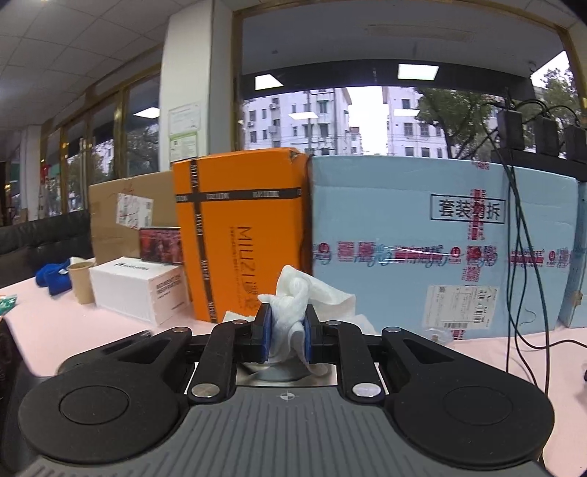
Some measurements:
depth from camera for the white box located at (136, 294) 18.1 inches
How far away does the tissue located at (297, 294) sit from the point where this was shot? 4.9 inches
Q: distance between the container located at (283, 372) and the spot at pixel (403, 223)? 12.2 inches
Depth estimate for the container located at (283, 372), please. 4.7 inches
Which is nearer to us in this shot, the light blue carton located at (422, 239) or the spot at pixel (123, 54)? the light blue carton located at (422, 239)
